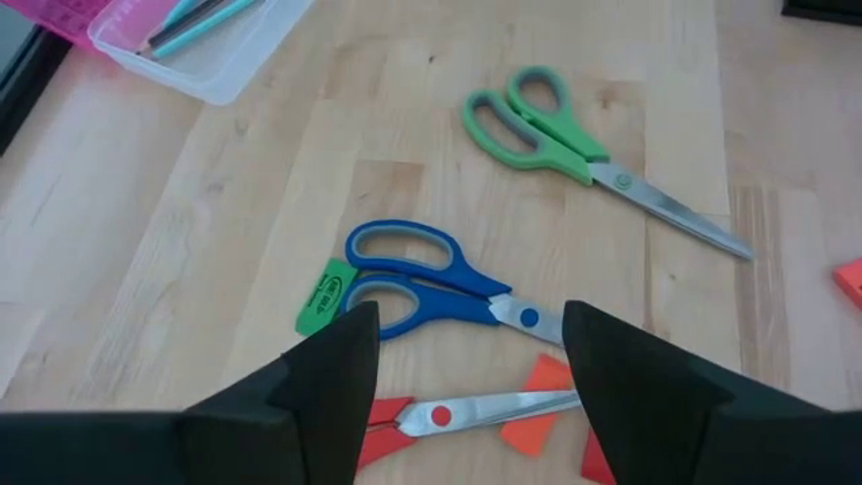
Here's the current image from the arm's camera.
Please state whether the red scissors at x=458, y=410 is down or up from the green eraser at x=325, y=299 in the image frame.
down
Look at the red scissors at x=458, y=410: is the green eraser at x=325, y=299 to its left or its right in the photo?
left
